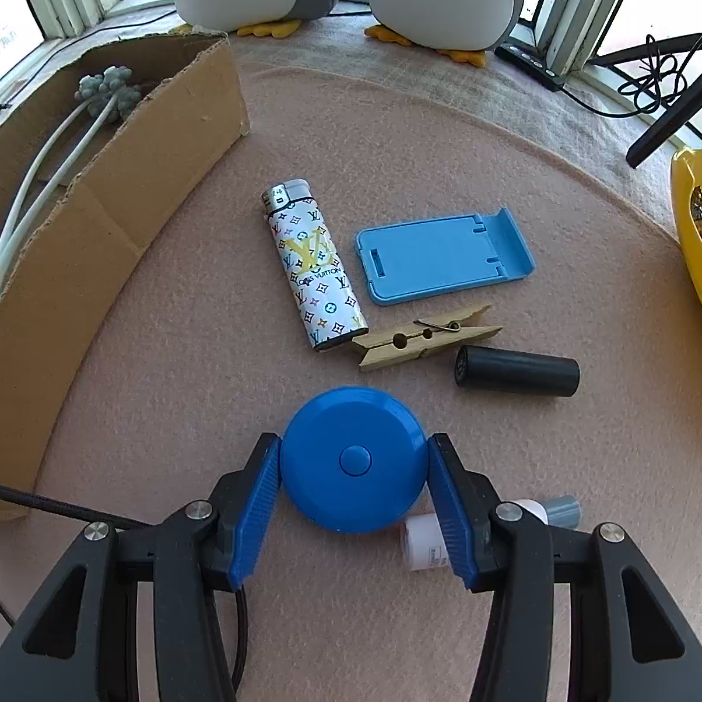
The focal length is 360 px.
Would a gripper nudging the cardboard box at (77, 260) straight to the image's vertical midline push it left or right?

right

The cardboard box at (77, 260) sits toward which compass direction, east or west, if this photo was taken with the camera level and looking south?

east

